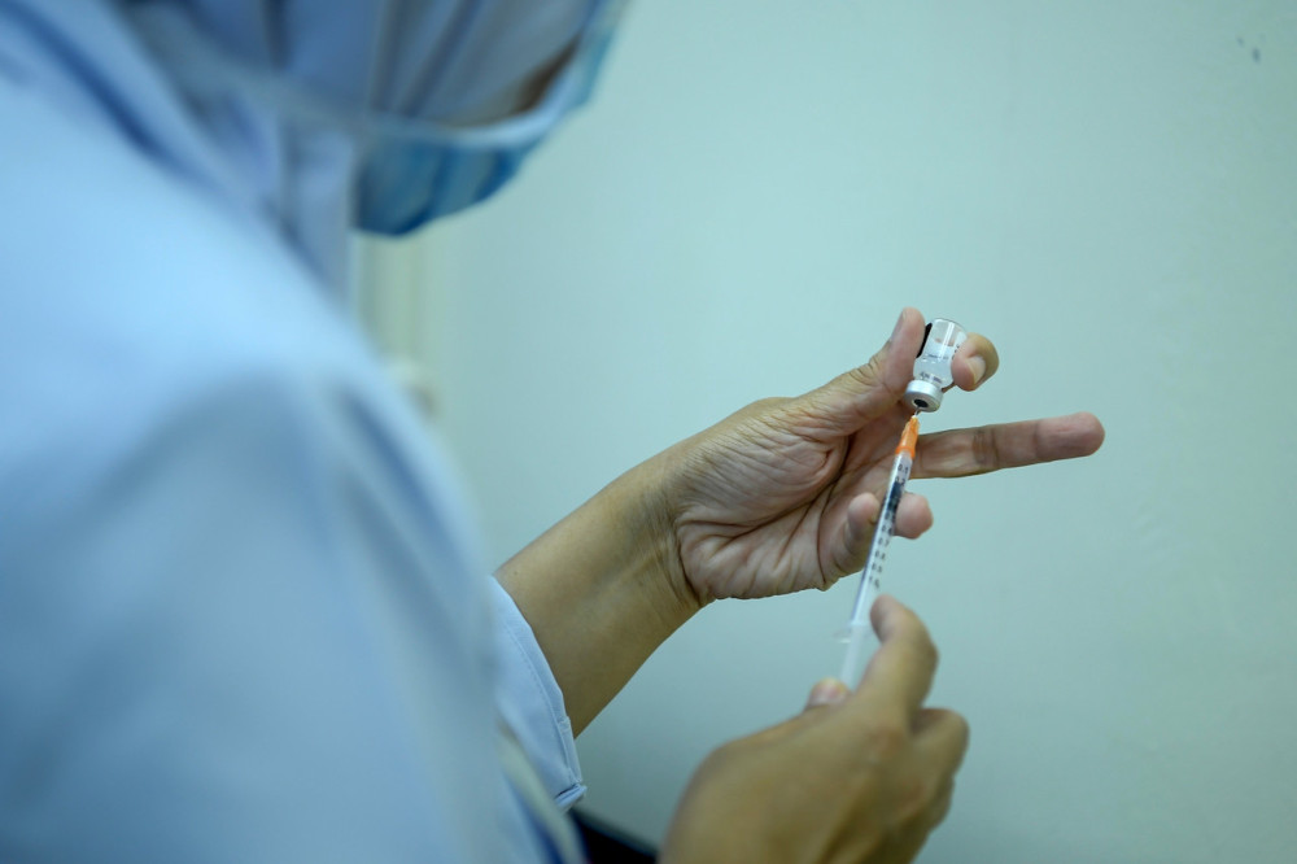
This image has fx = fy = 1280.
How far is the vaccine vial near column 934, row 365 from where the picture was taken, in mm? Looks like 512 mm.
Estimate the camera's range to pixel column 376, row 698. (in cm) Close to 31.6 cm.
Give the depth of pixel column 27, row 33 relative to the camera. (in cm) About 32.7 cm.
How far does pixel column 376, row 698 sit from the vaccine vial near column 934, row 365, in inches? About 11.1 in apart.
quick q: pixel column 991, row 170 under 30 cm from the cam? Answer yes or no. No.
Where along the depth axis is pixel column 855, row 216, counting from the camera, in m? Somewhere near 0.664 m.
